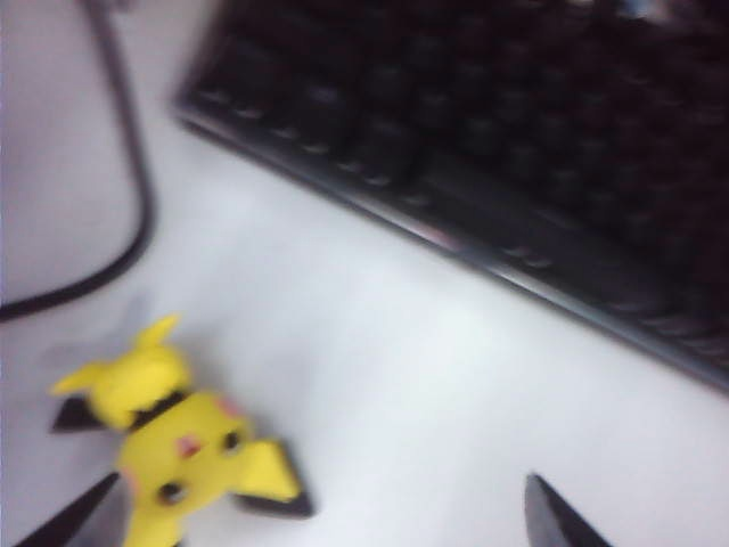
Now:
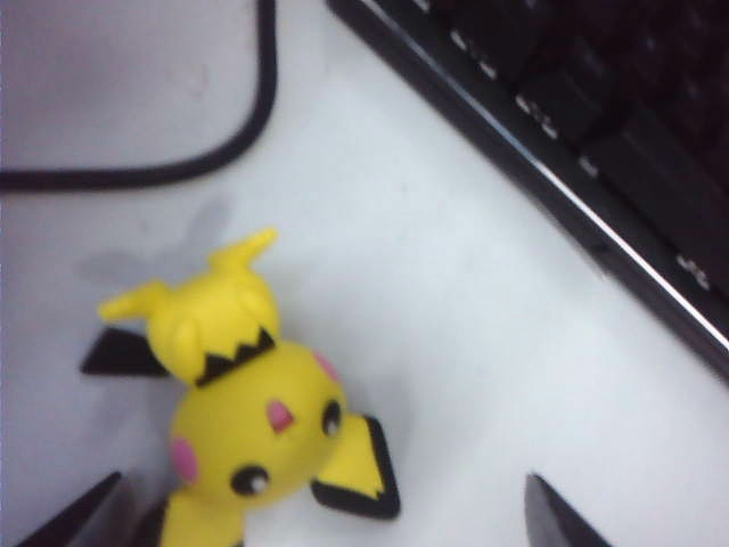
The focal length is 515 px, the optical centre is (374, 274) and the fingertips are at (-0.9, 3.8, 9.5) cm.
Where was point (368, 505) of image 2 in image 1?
[283, 508]
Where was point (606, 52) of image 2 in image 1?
[404, 118]
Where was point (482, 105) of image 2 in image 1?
[314, 176]
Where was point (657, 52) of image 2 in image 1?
[440, 106]
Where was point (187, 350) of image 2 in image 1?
[115, 409]
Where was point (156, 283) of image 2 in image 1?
[92, 364]
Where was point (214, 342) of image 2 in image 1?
[134, 401]
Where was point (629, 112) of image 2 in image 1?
[426, 157]
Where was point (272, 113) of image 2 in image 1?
[159, 219]
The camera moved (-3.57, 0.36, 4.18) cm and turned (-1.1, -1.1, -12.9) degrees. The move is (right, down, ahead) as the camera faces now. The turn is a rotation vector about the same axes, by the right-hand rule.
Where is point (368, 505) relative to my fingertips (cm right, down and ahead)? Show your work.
Same point in image 1: (283, 508)
Lens distortion: small
Corrected for the turn = (283, 508) rotated by (1.1, 1.1, 12.9) degrees = (246, 471)
Shift in x = 246 - 368 = -122 px
Pixels from centre = 246 - 374 = -128 px
Depth = (focal length * move right - pixels from centre * move ahead) / shift = (515 * (-3.57) - (-128) * 4.18) / (-122) = (-1838.55 - (-535.04)) / (-122) = -1303.51 / (-122) = 10.7 cm
Right of the camera = (x - centre x) * depth / focal length = (368 - 374) * 10.7 / 515 = -0.1 cm
Down from the camera = (y - centre y) * depth / focal length = (505 - 274) * 10.7 / 515 = 4.8 cm
Offset = (right, down, depth) - fingertips = (-0.1, 4.8, 10.7) - (-0.9, 3.8, 9.5) = (0.8, 1.0, 1.2) cm
Between the fingers? maybe
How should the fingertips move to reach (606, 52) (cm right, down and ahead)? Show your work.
Same point in image 1: (404, 118)
Lens distortion: small
Corrected for the turn = (404, 118) rotated by (1.1, 1.1, 12.9) degrees = (450, 119)
Shift in x = 450 - 606 = -156 px
Pixels from centre = 450 - 374 = 76 px
Depth = (focal length * move right - pixels from centre * move ahead) / shift = (515 * (-3.57) - 76 * 4.18) / (-156) = (-1838.55 - 317.68) / (-156) = -2156.23 / (-156) = 13.8 cm
Right of the camera = (x - centre x) * depth / focal length = (606 - 374) * 13.8 / 515 = 6.2 cm
Down from the camera = (y - centre y) * depth / focal length = (52 - 274) * 13.8 / 515 = -5.9 cm
Offset = (right, down, depth) - fingertips = (6.2, -5.9, 13.8) - (-0.9, 3.8, 9.5) = (7.1, -9.7, 4.3) cm
Between the fingers? no
